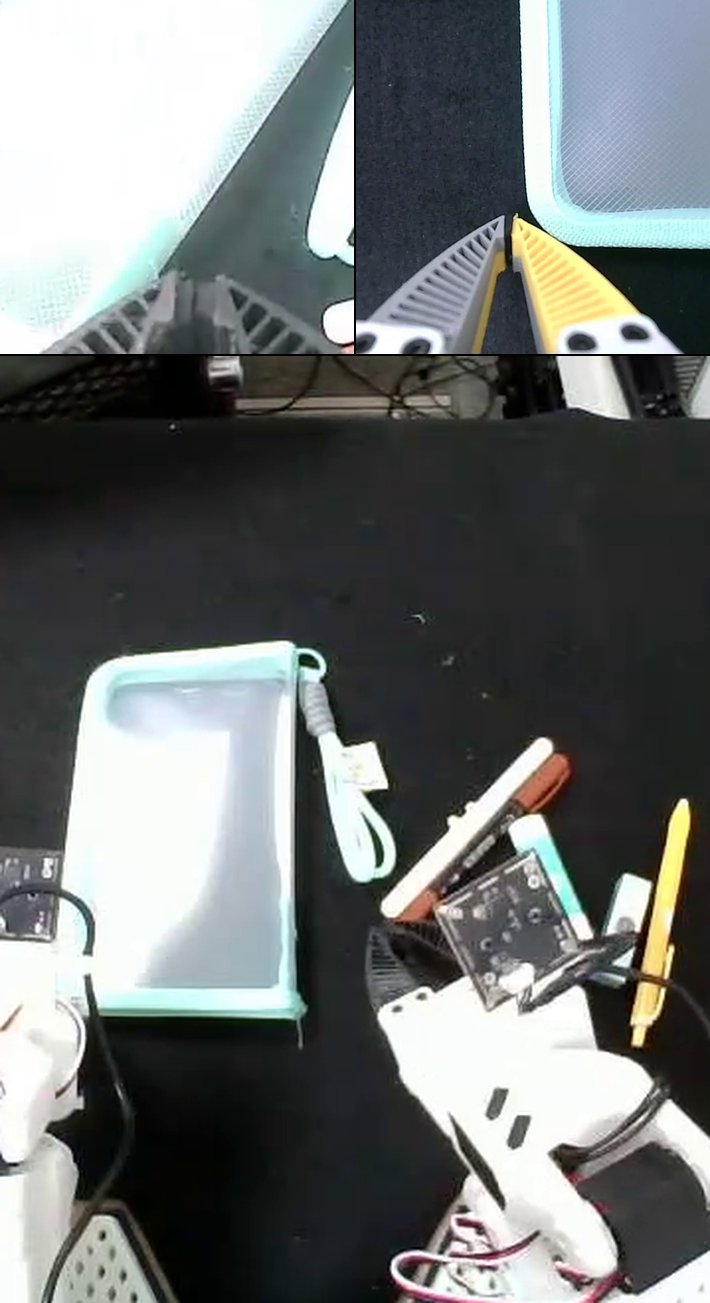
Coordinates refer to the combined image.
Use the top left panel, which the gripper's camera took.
### Which of the two, the spot at pixel (145, 248) or the spot at pixel (183, 343), is further from the camera?
[a] the spot at pixel (145, 248) [b] the spot at pixel (183, 343)
[a] the spot at pixel (145, 248)

### I want to know how far the spot at pixel (105, 53) is from the camera.
[a] 16.1 centimeters [b] 29.2 centimeters
[b] 29.2 centimeters

### Looking at this photo, what's the depth of the spot at pixel (74, 284)?
[a] 25.3 centimeters [b] 9.3 centimeters [c] 15.3 centimeters
[a] 25.3 centimeters

### How far is the spot at pixel (103, 33) from where the picture was taken?
[a] 55.5 centimeters [b] 29.6 centimeters
[b] 29.6 centimeters

### what is distance between the spot at pixel (324, 51) and the spot at pixel (105, 53)
[a] 7.7 centimeters [b] 5.4 centimeters [c] 11.0 centimeters
[a] 7.7 centimeters

### How far is the spot at pixel (324, 51) from me, looking through this camera?
[a] 50.2 centimeters [b] 27.0 centimeters
[b] 27.0 centimeters

### Depth reading at the spot at pixel (284, 29)?
[a] 13.0 centimeters [b] 28.4 centimeters
[b] 28.4 centimeters

### Taking depth into account, what's the distance between the spot at pixel (284, 29) and the spot at pixel (74, 284)?
[a] 1.7 centimeters [b] 11.3 centimeters [c] 3.2 centimeters [d] 6.0 centimeters
[b] 11.3 centimeters

